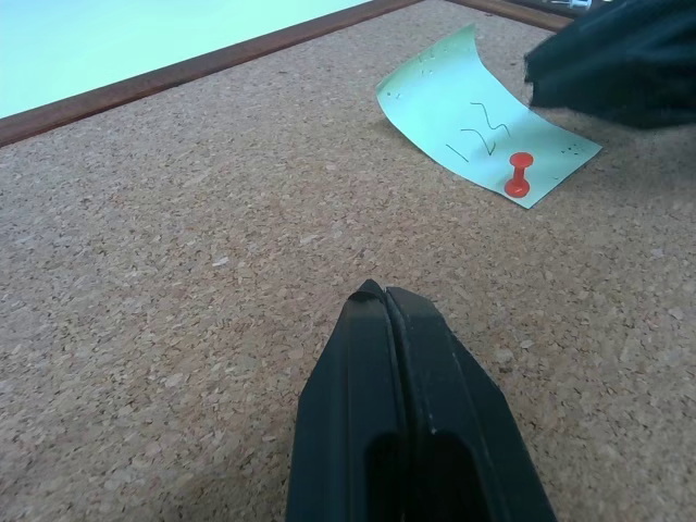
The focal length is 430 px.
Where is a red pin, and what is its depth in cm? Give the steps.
Pixel: (518, 175)
Edges: (516, 197), (521, 153)
Apparent size = √((521 − 516)² + (197 − 153)²) = 44 px
Actual size ≈ 1.4 cm
Distance from the camera = focal length × actual size / apparent size = 430 × 1.4 / 44 = 13.7 cm
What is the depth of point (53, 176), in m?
0.15
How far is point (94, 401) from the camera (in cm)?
9.2
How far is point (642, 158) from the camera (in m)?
0.15
